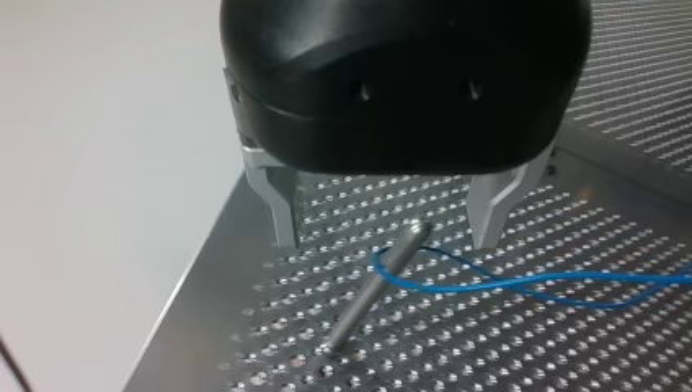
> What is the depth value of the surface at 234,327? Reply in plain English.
13.2 inches or so.
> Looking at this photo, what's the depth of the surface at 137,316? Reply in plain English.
Estimated at 12.7 inches.
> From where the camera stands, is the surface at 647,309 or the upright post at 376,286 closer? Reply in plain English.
It looks like the upright post at 376,286 is nearer.
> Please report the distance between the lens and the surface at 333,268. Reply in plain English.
It's 15.2 inches away.
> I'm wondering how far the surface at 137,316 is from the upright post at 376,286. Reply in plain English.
roughly 6.4 inches
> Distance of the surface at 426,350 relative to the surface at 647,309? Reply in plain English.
About 9.4 inches, straight-line.
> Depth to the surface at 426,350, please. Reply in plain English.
14.6 inches.
